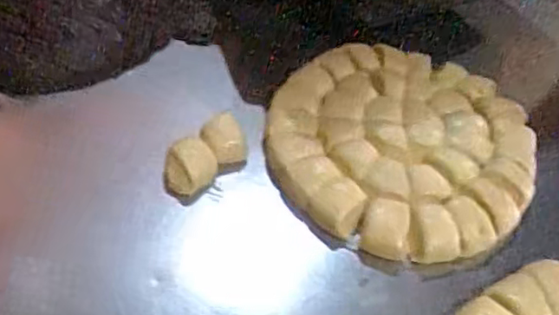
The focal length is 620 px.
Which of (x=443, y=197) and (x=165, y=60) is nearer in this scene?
(x=443, y=197)

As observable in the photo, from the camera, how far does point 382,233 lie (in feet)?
2.071

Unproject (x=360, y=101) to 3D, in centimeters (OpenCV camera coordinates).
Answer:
(9.9, -6.8, 75.2)

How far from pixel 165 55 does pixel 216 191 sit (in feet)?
0.748

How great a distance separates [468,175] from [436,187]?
4.5 cm

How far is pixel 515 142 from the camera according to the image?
73.2cm

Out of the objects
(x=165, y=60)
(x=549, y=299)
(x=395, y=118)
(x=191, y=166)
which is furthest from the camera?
(x=165, y=60)

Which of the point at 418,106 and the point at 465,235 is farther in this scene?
the point at 418,106

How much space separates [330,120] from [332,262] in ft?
0.584

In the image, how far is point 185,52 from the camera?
80.8 cm

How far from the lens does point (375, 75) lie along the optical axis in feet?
2.559

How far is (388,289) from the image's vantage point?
0.609 meters

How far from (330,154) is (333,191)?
0.044 metres

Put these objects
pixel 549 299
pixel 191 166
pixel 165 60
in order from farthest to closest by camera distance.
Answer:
pixel 165 60 > pixel 191 166 > pixel 549 299

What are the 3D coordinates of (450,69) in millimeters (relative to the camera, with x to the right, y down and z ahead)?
(223, -114, 815)

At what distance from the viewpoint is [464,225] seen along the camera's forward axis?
2.100ft

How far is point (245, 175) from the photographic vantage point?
689 millimetres

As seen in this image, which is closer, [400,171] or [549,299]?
[549,299]

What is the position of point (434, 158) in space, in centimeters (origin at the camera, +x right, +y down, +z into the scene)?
(17.1, 0.1, 68.7)

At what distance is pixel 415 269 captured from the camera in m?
0.620

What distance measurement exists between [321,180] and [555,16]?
685 millimetres

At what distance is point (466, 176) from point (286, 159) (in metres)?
0.197

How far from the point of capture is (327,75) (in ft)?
2.486
